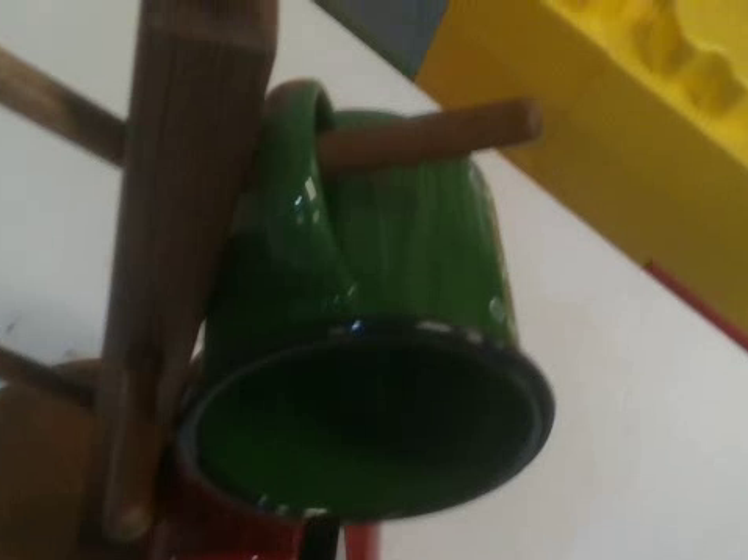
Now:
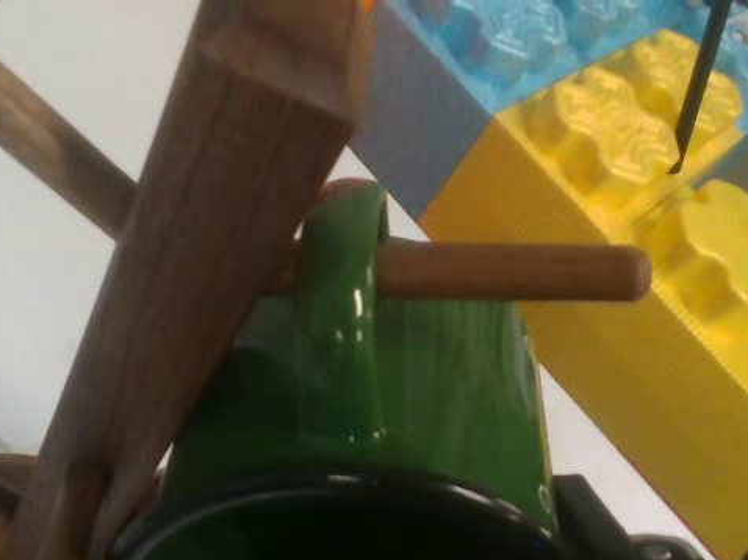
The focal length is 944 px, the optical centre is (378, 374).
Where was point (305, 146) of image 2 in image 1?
[243, 76]
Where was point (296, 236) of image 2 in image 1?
[252, 143]
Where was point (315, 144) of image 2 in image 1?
[247, 74]
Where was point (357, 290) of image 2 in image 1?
[308, 178]
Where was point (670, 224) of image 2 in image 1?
[668, 24]
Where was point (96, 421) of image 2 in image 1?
[139, 314]
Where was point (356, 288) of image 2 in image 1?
[307, 177]
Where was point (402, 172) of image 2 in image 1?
[395, 21]
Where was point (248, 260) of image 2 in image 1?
[222, 170]
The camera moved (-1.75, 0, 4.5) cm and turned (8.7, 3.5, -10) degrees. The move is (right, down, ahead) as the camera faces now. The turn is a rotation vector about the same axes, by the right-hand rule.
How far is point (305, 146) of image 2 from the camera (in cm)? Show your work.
Same point in image 1: (243, 76)
Lens distortion: small
With the camera's turn undone = (243, 76) rotated by (-8.7, -3.5, 10) degrees = (230, 202)
Disparity in x = 230 - 305 = -75 px
Pixels from centre = 230 - 378 = -148 px
Depth = (focal length * move right - pixels from centre * move ahead) / disparity = (944 * (-1.75) - (-148) * 4.5) / (-75) = (-1652 - (-666)) / (-75) = -986 / (-75) = 13.1 cm
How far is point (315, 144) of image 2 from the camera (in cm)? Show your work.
Same point in image 1: (247, 74)
Lens distortion: small
With the camera's turn undone = (247, 74) rotated by (-8.7, -3.5, 10) degrees = (234, 201)
Disparity in x = 234 - 315 = -81 px
Pixels from centre = 234 - 378 = -144 px
Depth = (focal length * move right - pixels from centre * move ahead) / disparity = (944 * (-1.75) - (-144) * 4.5) / (-81) = (-1652 - (-648)) / (-81) = -1004 / (-81) = 12.4 cm
